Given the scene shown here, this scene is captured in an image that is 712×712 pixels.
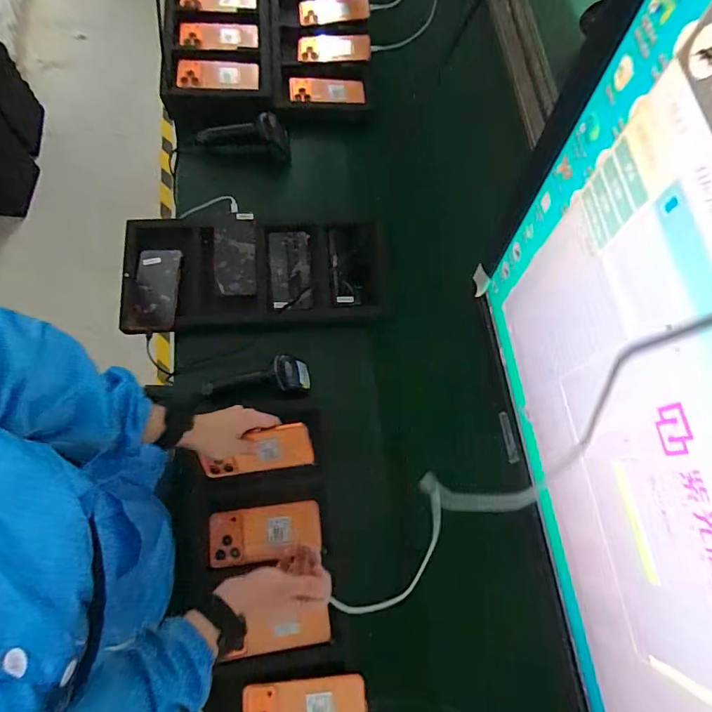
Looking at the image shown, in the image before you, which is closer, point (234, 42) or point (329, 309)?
point (329, 309)

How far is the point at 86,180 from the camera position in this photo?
178.3 centimetres

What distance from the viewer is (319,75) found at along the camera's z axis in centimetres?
106.3

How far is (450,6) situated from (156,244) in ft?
2.770

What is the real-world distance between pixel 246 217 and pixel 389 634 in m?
0.748

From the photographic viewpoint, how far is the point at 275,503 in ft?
2.261

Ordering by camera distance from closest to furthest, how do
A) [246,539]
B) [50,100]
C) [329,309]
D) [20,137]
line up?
[246,539] < [329,309] < [20,137] < [50,100]

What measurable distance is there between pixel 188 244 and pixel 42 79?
5.516 feet

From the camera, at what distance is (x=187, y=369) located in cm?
75.0

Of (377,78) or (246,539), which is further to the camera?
(377,78)

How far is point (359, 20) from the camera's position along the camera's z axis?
1.101 metres

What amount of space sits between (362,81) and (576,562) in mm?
1107

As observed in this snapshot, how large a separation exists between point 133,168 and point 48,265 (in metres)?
0.507

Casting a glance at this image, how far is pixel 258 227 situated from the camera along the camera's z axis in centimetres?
86.1

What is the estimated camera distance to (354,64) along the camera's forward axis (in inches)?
41.90

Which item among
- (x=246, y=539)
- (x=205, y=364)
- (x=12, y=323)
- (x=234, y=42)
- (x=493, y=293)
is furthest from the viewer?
(x=234, y=42)

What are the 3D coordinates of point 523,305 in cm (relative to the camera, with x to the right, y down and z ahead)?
(11.3, -3.4, 29.8)

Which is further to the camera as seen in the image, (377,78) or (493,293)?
(377,78)

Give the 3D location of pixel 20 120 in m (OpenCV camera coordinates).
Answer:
(-1.207, -0.846, 1.584)

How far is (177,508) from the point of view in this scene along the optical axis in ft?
2.199

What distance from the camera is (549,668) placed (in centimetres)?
54.3

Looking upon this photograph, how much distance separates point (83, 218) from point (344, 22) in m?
1.278

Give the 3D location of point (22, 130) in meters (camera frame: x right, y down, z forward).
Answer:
(-1.210, -0.816, 1.598)
